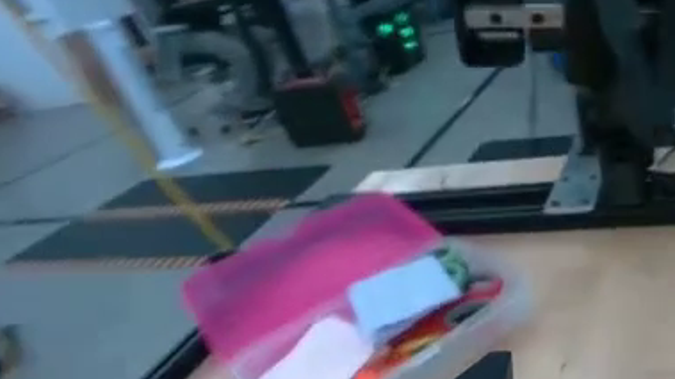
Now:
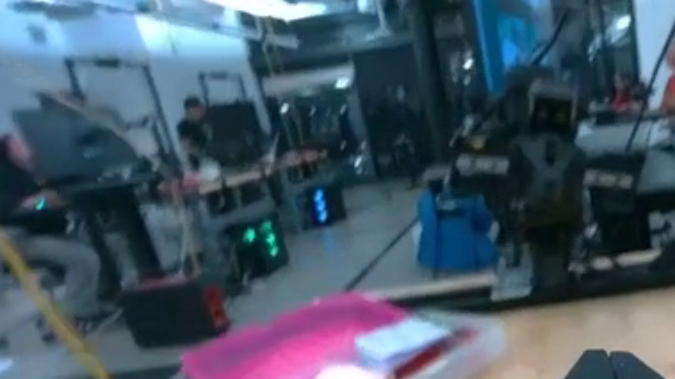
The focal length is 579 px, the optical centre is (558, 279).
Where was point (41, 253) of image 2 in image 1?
[204, 47]
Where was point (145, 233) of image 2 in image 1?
[287, 27]
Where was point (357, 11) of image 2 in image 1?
out of view
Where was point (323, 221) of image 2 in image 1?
hidden
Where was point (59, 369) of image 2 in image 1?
[235, 161]
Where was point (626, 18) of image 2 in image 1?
out of view
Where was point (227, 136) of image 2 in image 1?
out of view
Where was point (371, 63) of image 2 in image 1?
out of view
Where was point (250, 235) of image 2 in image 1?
[385, 28]
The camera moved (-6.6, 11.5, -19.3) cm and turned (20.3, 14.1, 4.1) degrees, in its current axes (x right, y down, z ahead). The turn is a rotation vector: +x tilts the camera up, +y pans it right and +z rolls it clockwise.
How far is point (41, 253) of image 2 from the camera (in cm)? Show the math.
In image 1: (204, 47)
Lens distortion: too large to triangulate
Depth: about 354.5 cm
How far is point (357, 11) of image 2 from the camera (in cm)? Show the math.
In image 1: out of view, so can't triangulate
Depth: about 474.4 cm
